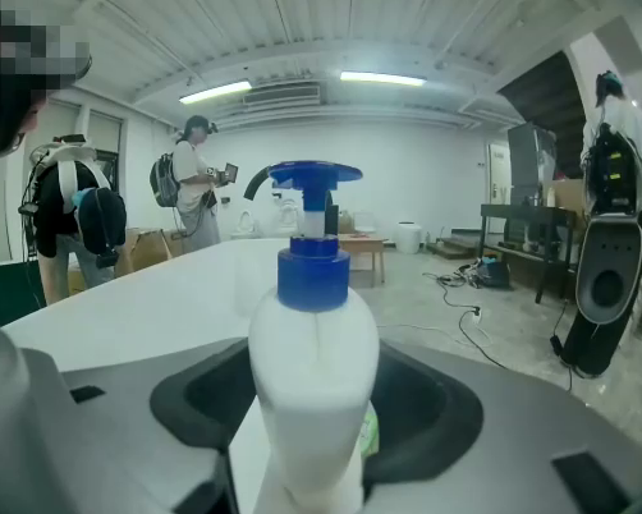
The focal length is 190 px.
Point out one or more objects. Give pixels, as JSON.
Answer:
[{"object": "pump bottle", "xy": [312, 362]}]

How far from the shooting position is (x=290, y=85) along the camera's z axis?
2177mm

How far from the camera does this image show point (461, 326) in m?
1.07

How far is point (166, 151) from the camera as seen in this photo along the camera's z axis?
9.192 feet

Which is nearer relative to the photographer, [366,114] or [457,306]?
[457,306]

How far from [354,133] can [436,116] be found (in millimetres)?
1490

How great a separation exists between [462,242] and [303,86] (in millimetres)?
3506

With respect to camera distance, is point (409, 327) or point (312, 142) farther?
point (312, 142)

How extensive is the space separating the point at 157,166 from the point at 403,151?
3.60m

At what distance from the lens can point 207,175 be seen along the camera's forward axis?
1.28m

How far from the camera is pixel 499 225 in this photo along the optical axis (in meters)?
3.31

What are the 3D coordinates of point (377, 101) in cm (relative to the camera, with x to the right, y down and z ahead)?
(103.4, -276.2, 277.0)

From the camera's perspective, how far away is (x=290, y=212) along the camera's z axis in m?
3.30

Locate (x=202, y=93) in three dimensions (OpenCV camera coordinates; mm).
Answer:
(-1625, -2197, 1860)

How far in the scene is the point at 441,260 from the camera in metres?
2.56

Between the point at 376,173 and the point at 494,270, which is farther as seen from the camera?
the point at 376,173

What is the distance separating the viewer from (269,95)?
7.535 feet

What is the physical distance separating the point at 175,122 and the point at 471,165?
5853 mm
